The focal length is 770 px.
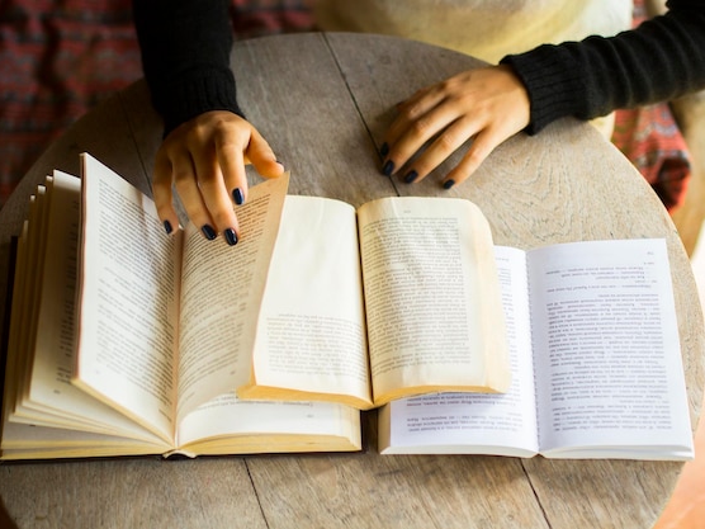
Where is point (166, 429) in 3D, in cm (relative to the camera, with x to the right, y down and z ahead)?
(-16, 14, 67)

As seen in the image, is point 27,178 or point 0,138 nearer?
point 27,178

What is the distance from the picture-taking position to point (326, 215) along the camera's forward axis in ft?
2.61

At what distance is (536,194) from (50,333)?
1.80ft

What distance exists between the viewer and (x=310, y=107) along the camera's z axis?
3.14 ft

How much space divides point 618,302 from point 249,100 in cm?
50

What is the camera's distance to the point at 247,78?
99 cm

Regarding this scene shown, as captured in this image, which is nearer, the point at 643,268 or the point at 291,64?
the point at 643,268

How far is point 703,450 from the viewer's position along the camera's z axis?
142 centimetres

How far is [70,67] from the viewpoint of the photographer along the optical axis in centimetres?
135

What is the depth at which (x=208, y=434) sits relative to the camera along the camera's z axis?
2.24ft

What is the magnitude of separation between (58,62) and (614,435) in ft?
3.66

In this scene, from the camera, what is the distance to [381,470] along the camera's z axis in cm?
74

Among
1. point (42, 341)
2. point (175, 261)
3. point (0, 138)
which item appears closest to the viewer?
point (42, 341)

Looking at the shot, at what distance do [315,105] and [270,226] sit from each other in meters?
0.30

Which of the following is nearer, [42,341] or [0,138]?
[42,341]

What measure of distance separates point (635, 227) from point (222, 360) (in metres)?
0.51

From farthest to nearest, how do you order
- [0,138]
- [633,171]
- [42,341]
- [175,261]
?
1. [0,138]
2. [633,171]
3. [175,261]
4. [42,341]

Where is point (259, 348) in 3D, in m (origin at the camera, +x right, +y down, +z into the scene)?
(-0.08, 0.07, 0.68)

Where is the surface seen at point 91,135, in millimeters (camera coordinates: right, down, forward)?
(-314, -156, 921)

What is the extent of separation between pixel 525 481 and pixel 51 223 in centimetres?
51

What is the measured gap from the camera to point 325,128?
3.08ft

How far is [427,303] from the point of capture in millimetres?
732
